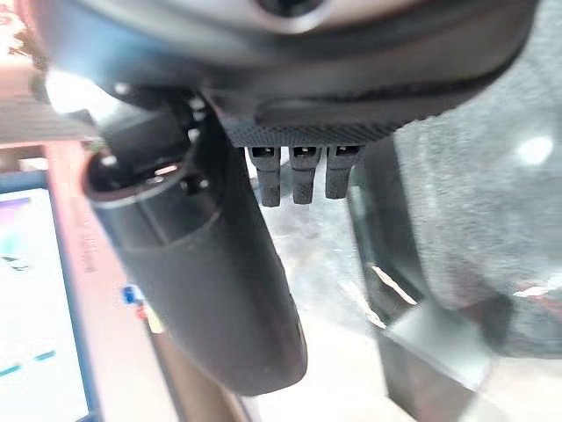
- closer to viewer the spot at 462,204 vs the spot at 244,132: spot at 244,132
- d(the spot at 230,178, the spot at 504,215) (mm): 232
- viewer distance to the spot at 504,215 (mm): 202
